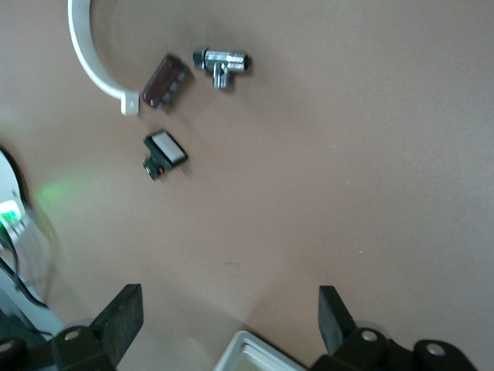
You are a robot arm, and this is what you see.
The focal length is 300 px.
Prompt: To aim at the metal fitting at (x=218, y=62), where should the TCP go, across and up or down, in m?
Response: left: 0.022; up: 0.181

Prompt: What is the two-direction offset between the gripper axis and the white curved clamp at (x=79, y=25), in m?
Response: left: 0.201; up: 0.247

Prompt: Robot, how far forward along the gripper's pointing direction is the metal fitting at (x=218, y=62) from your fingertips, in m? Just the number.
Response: 0.164

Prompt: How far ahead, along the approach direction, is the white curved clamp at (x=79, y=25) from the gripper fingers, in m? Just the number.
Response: 0.226

